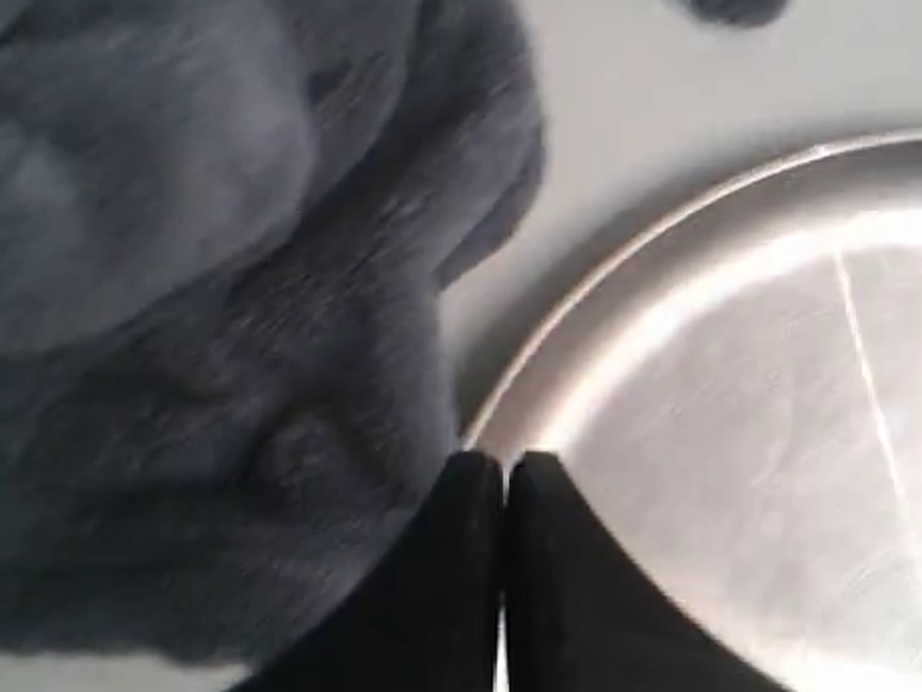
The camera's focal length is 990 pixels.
Query: Looking at the wrist feed, should the fingers be moved up or down to point at the towel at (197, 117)? Answer in a sentence.
Result: From the wrist cam's viewpoint, getting the tool on the towel means going up.
Query: Is the towel sitting left or right of the fingertips? Answer in a sentence.
Result: Measured against the claw, the towel lies left.
Query: What's the along-axis gap between the gripper tips and the towel? Answer in a sentence.
Result: For the fingertips to be even with the towel, the arm must advance 6.0 centimetres.
